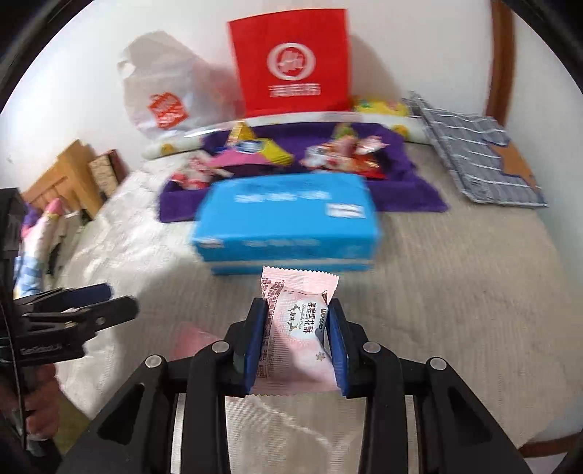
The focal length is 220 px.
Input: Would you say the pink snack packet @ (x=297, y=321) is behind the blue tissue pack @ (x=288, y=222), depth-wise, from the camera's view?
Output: No
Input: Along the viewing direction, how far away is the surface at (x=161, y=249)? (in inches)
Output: 9.9
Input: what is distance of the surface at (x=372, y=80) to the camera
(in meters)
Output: 0.429
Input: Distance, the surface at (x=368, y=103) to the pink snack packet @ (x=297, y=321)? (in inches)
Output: 19.7
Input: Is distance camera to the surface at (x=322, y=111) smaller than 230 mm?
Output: No
